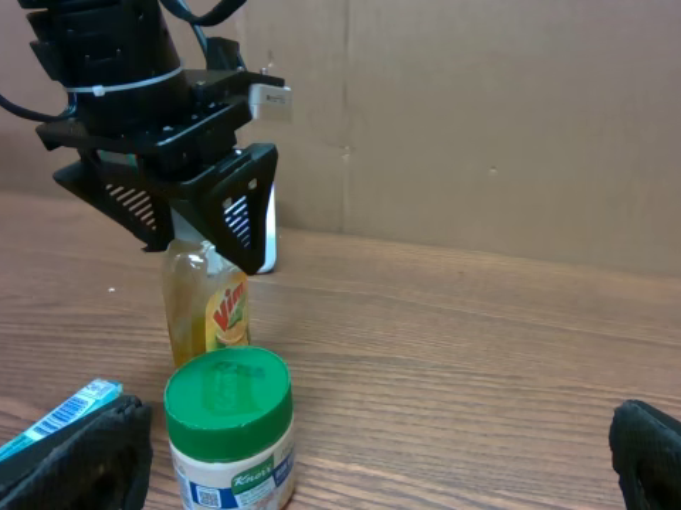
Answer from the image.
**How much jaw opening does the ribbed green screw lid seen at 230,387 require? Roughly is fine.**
6 cm

